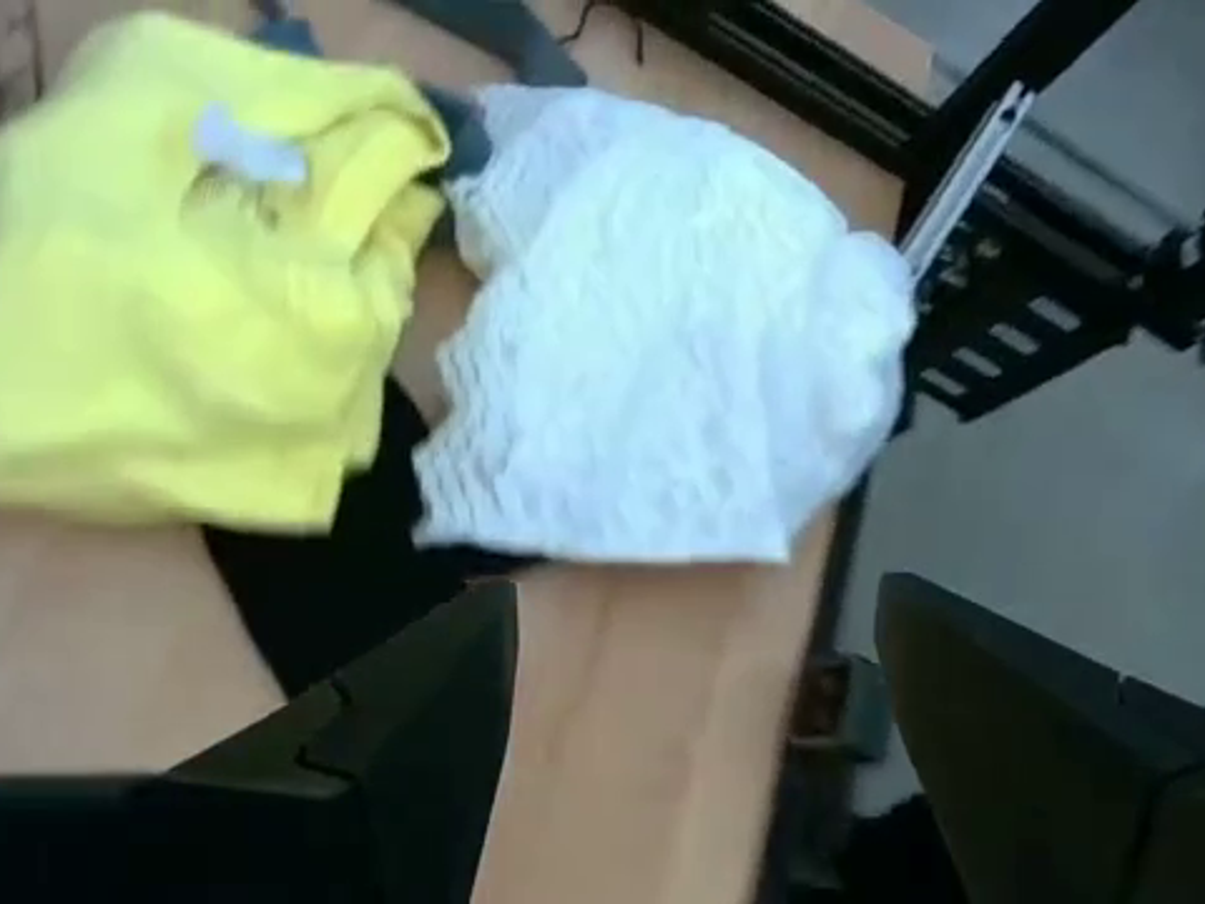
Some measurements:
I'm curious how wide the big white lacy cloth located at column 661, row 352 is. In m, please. Roughly 0.236 m.
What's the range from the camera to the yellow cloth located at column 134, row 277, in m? Estimated at 0.304 m.
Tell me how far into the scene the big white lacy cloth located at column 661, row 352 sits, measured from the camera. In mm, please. I'd estimate 398 mm.
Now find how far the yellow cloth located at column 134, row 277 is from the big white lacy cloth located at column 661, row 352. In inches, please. 8.9 in or so.
